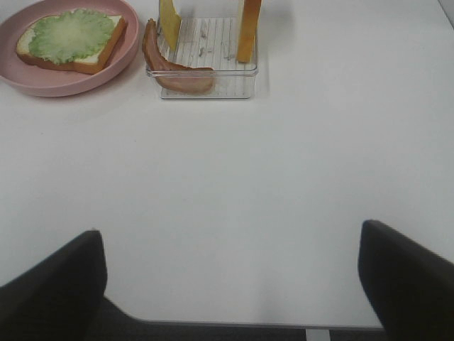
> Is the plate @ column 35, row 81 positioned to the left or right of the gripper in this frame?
Confirmed: left.
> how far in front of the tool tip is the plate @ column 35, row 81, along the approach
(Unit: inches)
About 14.6 inches, forward only.
